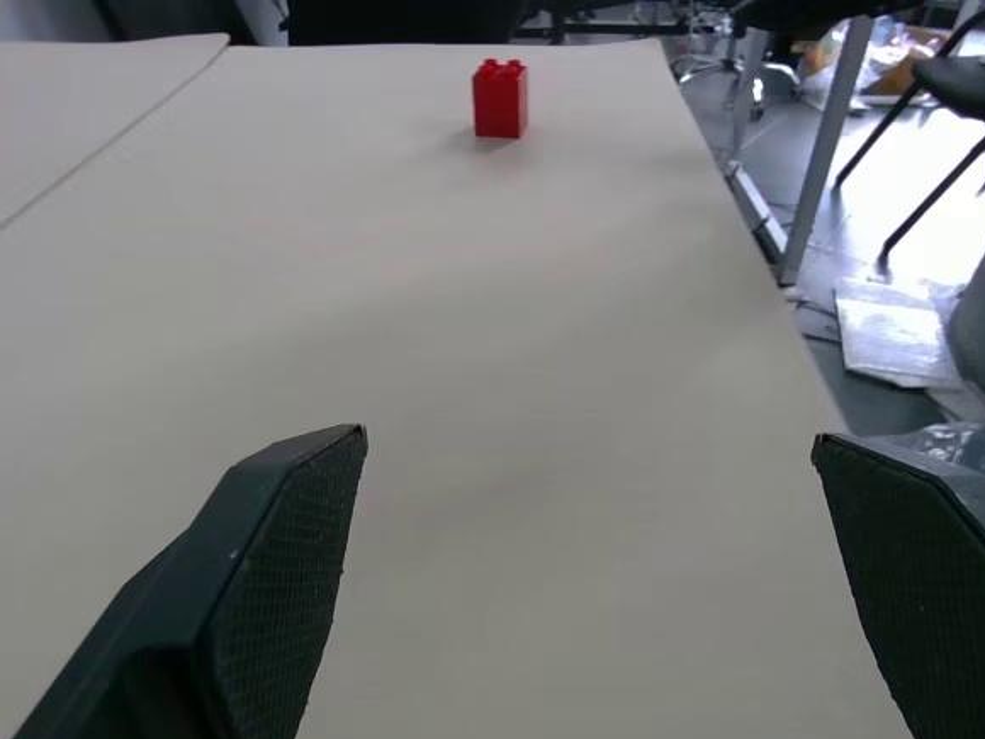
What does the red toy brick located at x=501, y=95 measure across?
0.037 m
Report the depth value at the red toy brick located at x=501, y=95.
0.462 m
